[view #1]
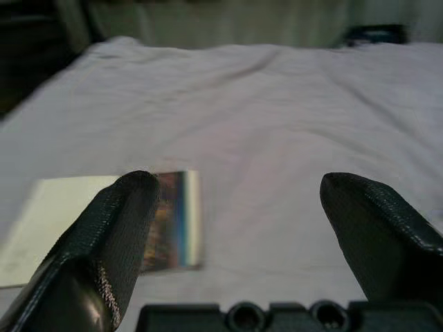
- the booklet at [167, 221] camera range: 423 mm
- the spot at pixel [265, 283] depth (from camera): 345 mm
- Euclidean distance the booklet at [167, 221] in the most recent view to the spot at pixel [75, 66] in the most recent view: 803 mm
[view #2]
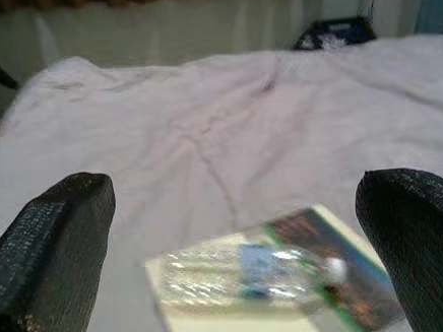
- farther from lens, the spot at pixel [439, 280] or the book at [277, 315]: the book at [277, 315]
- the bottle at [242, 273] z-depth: 491 mm
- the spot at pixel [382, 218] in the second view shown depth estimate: 91 mm
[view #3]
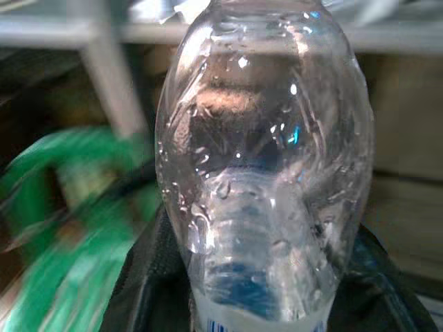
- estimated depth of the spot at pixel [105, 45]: 451 mm
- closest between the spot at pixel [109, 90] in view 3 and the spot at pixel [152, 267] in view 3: the spot at pixel [152, 267] in view 3
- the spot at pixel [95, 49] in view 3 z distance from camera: 447 mm
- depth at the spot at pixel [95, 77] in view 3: 484 mm
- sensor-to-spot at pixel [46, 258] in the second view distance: 64 mm
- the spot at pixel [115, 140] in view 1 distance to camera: 596 mm
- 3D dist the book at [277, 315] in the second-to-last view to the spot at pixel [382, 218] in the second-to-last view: 403 mm
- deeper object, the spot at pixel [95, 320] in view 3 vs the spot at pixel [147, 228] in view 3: the spot at pixel [95, 320] in view 3
